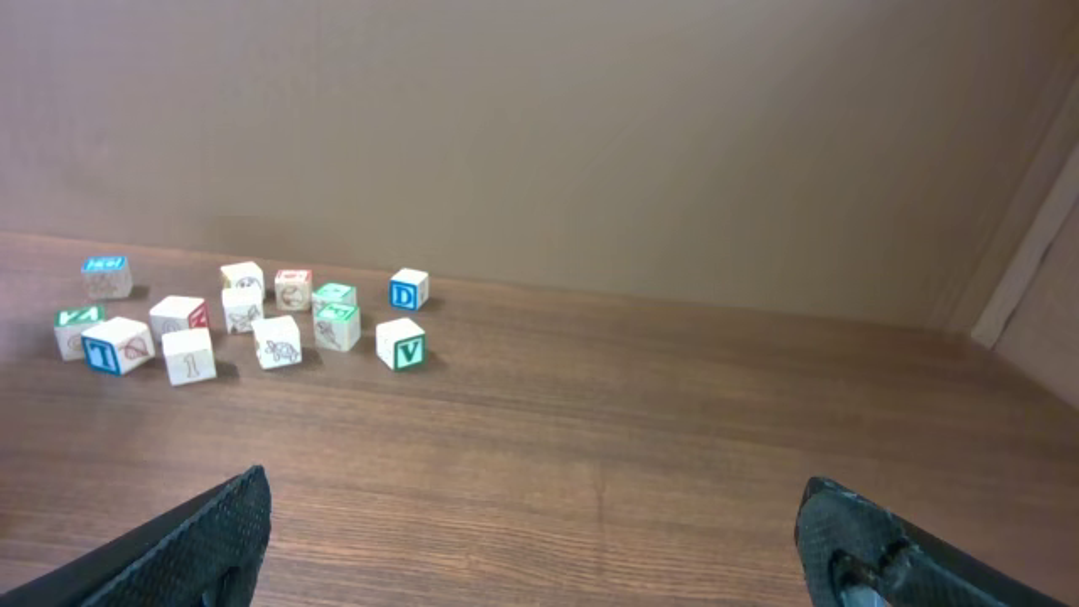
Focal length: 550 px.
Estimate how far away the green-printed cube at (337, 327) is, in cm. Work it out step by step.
True span: about 3.9 cm
Edges: (337, 304), (337, 349)
Span in pixels = 349 - 304 = 45 px
Distance = focal length * true span / span in pixels = 550 * 3.9 / 45 = 47.7 cm
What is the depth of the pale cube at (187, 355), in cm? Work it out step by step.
True span: about 3.8 cm
Edges: (183, 331), (193, 381)
Span in pixels = sqrt((193 - 183)^2 + (381 - 331)^2) = 51 px
Distance = focal length * true span / span in pixels = 550 * 3.8 / 51 = 41.0 cm
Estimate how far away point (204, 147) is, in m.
0.572
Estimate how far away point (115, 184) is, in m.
0.590
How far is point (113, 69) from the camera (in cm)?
53.9
